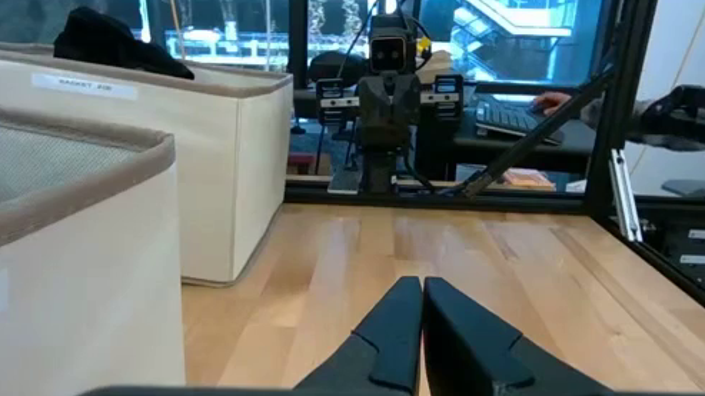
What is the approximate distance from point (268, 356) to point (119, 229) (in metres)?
0.260

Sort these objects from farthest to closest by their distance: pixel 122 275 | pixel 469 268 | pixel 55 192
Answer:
pixel 469 268 → pixel 122 275 → pixel 55 192

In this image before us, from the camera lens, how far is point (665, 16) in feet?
7.608

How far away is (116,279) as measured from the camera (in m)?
0.165

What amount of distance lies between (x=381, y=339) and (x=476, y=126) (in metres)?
1.107

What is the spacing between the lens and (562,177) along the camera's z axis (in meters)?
1.079

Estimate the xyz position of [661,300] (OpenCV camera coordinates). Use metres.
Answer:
(0.347, 0.116, 0.501)

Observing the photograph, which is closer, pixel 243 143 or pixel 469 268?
pixel 243 143

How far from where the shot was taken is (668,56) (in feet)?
7.744

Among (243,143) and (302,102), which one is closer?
(243,143)

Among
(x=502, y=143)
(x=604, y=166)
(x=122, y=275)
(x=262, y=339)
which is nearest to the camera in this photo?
(x=122, y=275)

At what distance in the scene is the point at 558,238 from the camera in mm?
677

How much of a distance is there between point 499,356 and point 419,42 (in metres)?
0.659

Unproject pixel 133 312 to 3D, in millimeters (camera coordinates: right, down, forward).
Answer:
(-85, 45, 180)

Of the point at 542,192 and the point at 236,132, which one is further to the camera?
the point at 542,192

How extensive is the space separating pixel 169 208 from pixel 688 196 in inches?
36.28

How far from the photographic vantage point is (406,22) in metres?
0.626

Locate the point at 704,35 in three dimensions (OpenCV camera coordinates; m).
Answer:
(1.794, -0.832, 2.322)

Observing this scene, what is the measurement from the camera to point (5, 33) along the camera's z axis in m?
2.948

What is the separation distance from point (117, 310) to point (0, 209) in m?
0.061

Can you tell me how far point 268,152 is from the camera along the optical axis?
1.957 ft

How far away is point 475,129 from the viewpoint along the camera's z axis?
3.691 ft

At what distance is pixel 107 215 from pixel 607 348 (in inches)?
16.81
